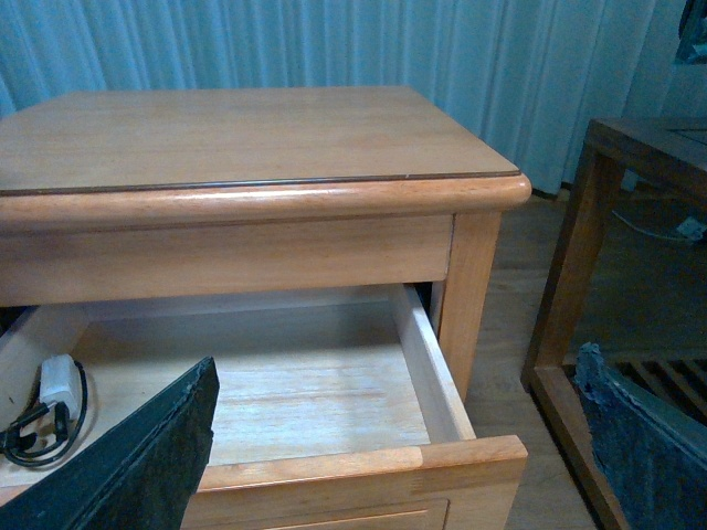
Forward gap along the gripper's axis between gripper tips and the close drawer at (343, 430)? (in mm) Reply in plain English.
Along the tool axis, the close drawer at (343, 430) sits beyond the tool tip by 177 millimeters.
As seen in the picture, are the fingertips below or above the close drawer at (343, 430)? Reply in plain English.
In the picture, the fingertips are above the close drawer at (343, 430).
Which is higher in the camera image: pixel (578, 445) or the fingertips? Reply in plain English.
The fingertips are higher in the camera image.
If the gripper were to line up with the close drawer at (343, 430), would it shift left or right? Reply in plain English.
The lateral correction needed for the close drawer at (343, 430) is to the left.
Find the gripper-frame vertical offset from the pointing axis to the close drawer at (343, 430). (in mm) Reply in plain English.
The up/down move of the end effector in its own frame that lines it up with the close drawer at (343, 430) is 232 millimeters down.
